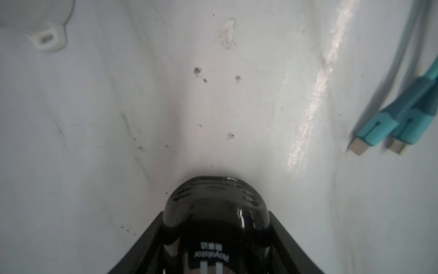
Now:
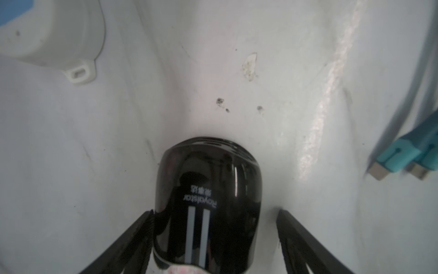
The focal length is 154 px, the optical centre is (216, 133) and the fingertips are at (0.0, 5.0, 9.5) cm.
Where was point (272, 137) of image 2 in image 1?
[249, 109]
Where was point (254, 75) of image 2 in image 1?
[232, 42]
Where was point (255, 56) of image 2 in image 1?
[233, 22]
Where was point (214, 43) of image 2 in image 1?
[190, 8]
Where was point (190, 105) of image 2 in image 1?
[166, 75]
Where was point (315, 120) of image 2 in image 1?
[293, 91]
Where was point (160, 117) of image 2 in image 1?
[136, 89]
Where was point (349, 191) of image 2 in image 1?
[327, 165]
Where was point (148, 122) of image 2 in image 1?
[123, 94]
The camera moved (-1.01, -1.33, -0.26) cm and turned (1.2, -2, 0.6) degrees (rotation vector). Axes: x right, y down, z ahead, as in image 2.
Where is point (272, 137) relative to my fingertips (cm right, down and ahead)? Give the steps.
Match in image 1: (249, 109)
Lens distortion: small
Corrected for the turn = (249, 109) rotated by (-1.2, 2, -0.6) degrees = (254, 112)
Disparity in y = 112 - 137 = -25 px
Pixels from centre = 112 - 133 = -21 px
Depth = (focal length * move down - pixels from centre * move ahead) / disparity = (154 * (-1.33) - (-21) * (-0.26)) / (-25) = (-204.82 - 5.46) / (-25) = -210.28 / (-25) = 8.4 cm
Right of the camera = (x - centre x) * depth / focal length = (272 - 216) * 8.4 / 154 = 3.1 cm
Down from the camera = (y - centre y) * depth / focal length = (137 - 133) * 8.4 / 154 = 0.2 cm
Offset = (right, down, depth) - fingertips = (3.1, 0.2, 8.4) - (0.0, 5.0, 9.5) = (3.1, -4.8, -1.1) cm
Between the fingers? no
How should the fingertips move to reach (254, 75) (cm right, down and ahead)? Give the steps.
Match in image 1: (232, 42)
Lens distortion: small
Corrected for the turn = (232, 42) rotated by (-1.2, 2, -0.6) degrees = (236, 46)
Disparity in y = 46 - 75 = -29 px
Pixels from centre = 46 - 133 = -87 px
Depth = (focal length * move down - pixels from centre * move ahead) / disparity = (154 * (-1.33) - (-87) * (-0.26)) / (-29) = (-204.82 - 22.62) / (-29) = -227.44 / (-29) = 7.8 cm
Right of the camera ≈ 1.9 cm
Down from the camera ≈ -2.8 cm
Offset = (right, down, depth) - fingertips = (1.9, -2.8, 7.8) - (0.0, 5.0, 9.5) = (1.9, -7.8, -1.7) cm
Between the fingers? no
